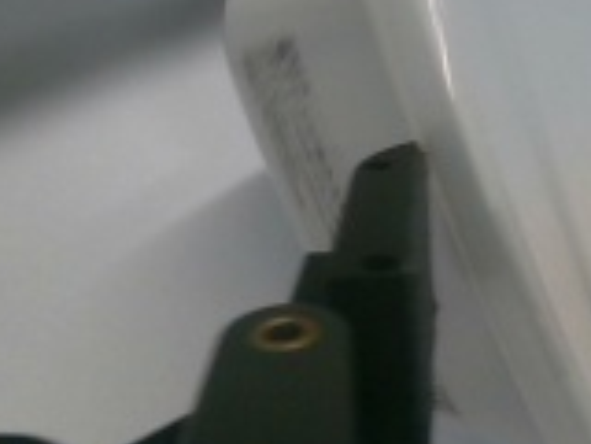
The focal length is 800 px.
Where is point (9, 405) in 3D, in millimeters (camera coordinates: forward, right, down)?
(155, -49, 33)

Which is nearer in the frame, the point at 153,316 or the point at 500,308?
the point at 500,308

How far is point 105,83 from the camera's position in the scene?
19.5 cm

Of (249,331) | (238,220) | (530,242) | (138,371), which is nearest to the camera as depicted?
(249,331)

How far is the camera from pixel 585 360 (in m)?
0.106

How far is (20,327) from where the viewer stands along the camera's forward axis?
0.163 meters

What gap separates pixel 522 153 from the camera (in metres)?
0.111

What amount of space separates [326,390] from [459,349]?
0.199 ft

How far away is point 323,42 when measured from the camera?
0.124 m

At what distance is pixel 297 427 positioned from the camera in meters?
0.064

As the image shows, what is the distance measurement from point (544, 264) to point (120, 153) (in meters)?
0.109

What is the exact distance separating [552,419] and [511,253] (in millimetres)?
26

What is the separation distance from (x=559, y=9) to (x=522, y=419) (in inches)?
2.58

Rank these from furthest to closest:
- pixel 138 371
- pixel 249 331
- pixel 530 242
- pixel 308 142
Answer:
1. pixel 138 371
2. pixel 308 142
3. pixel 530 242
4. pixel 249 331

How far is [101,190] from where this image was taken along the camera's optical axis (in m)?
0.181

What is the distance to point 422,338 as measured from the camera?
0.082m

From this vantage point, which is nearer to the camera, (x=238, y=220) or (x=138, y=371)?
(x=138, y=371)

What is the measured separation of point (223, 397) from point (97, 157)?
12.5 cm

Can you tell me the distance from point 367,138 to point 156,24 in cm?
9.9

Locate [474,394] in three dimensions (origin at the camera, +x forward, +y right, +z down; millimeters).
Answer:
(126, 29, 28)

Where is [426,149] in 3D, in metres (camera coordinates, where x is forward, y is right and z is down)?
(0.110, 0.018, -0.010)

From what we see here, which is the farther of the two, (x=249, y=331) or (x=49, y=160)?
(x=49, y=160)

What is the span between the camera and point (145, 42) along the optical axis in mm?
203
